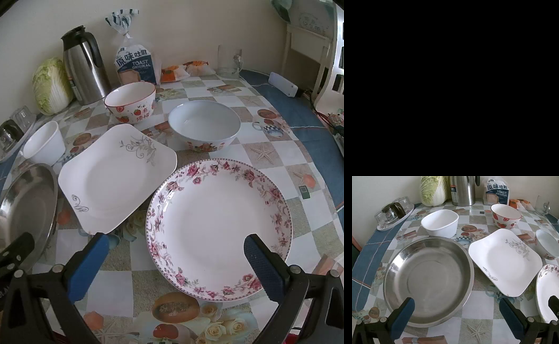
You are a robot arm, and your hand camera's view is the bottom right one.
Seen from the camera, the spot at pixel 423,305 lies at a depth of 204 mm.
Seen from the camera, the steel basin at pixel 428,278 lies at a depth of 244 mm.
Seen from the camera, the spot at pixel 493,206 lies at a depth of 316 mm.
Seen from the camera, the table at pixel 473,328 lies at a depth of 164 mm.
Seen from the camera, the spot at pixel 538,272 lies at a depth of 183 mm.
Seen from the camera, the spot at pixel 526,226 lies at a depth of 329 mm.
